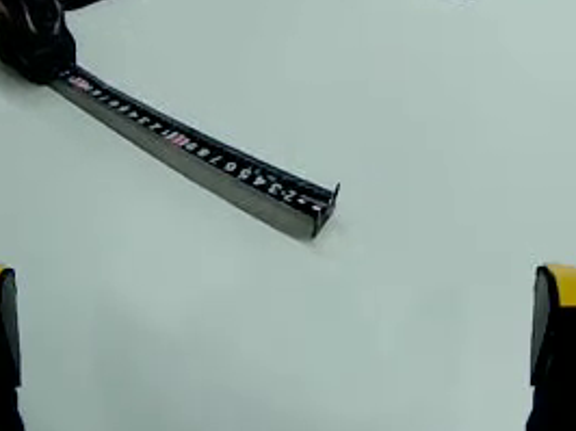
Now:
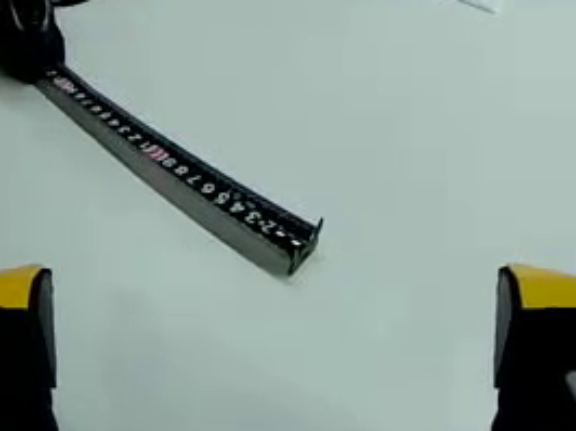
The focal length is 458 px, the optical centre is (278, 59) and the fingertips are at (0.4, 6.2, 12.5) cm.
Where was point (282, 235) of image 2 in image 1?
[303, 202]
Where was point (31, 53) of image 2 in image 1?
[44, 54]
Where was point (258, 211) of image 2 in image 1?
[279, 182]
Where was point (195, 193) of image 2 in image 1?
[219, 172]
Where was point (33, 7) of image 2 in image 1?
[46, 10]
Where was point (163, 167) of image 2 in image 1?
[186, 151]
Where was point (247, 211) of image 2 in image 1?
[269, 183]
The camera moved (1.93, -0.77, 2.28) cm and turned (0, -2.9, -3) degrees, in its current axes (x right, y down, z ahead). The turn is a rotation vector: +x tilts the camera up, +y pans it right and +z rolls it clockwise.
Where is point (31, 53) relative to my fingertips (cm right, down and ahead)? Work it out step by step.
Same point in image 1: (44, 54)
Lens distortion: too large to triangulate
Depth ≈ 29.4 cm
Right of the camera ≈ -17.7 cm
Down from the camera ≈ -0.5 cm
Offset = (right, down, depth) − fingertips = (-17.7, -0.5, 29.4) − (0.4, 6.2, 12.5) = (-18.1, -6.7, 16.9) cm
Between the fingers? no
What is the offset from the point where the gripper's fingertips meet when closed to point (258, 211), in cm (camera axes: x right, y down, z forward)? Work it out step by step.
Same point in image 1: (279, 182)
Lens distortion: small
Without the rotation = (279, 182) rotated by (0, 2.9, 3) degrees = (296, 183)
Shift in x = 296 − 258 = 38 px
Pixels from centre = 296 − 278 = 18 px
Depth = (focal length × move right − pixels from centre × move ahead) ÷ shift = (458 × 1.93 − 18 × 2.28) ÷ 38 = (883.94 − 41.04) ÷ 38 = 842.9 ÷ 38 = 22.2 cm
Right of the camera ≈ -1.0 cm
Down from the camera ≈ 7.7 cm
Offset = (right, down, depth) − fingertips = (-1.0, 7.7, 22.2) − (0.4, 6.2, 12.5) = (-1.4, 1.5, 9.7) cm
Between the fingers? no
